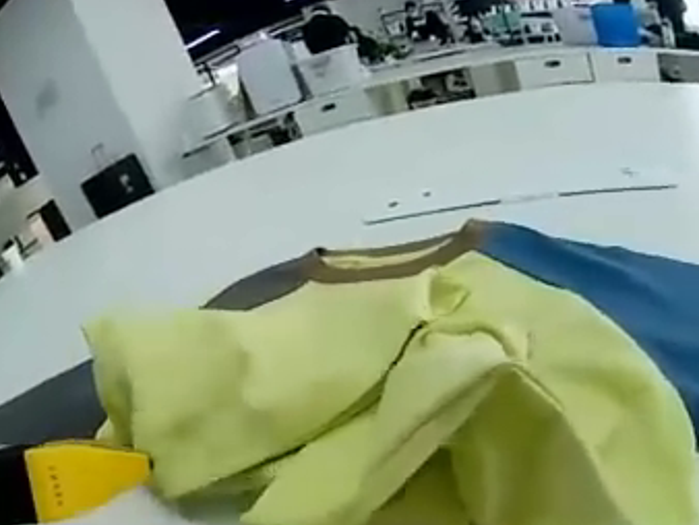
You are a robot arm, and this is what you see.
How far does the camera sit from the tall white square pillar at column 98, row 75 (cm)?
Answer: Approximately 215 centimeters.
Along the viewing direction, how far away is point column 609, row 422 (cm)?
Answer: Its depth is about 13 centimeters.
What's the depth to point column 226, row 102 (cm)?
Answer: That's 235 centimeters.
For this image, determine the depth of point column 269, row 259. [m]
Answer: It's about 0.39 meters away.
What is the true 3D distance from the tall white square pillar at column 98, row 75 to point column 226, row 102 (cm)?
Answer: Roughly 82 centimeters in a straight line.
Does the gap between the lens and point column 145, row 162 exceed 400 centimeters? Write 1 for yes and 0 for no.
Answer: 0
